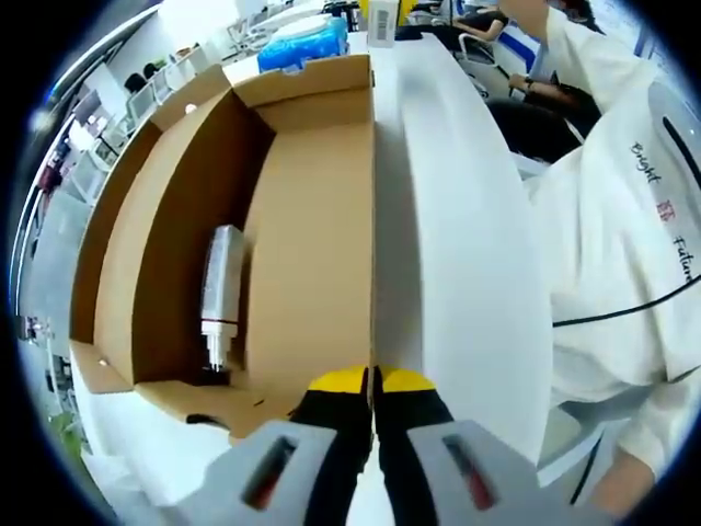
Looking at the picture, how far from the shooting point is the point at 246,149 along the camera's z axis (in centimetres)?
21.4

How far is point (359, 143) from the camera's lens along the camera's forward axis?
8.60 inches

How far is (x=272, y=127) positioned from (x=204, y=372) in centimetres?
27.4

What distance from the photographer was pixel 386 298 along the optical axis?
17.4 cm

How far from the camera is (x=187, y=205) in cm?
14.3

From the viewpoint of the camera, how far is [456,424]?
0.187 feet

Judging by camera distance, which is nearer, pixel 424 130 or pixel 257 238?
pixel 257 238

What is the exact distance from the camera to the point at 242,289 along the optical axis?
0.181 m

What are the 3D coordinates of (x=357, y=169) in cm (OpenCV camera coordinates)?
(-0.7, -9.4, 20.7)

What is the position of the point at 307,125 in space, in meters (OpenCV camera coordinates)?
(-0.068, -0.168, 0.232)

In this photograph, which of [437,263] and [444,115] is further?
[444,115]

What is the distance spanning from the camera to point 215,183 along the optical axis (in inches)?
6.80

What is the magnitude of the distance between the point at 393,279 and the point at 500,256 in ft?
0.317

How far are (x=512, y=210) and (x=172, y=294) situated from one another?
0.303 metres

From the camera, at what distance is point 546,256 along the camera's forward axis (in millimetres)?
172

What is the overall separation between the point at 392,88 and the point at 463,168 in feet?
0.579

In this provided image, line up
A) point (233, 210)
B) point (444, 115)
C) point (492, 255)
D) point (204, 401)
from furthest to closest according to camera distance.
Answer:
1. point (444, 115)
2. point (233, 210)
3. point (492, 255)
4. point (204, 401)

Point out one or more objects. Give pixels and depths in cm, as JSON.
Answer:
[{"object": "silver bottle", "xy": [223, 294], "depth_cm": 15.3}, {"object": "brown cardboard shoe box", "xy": [197, 219], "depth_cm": 15.5}]
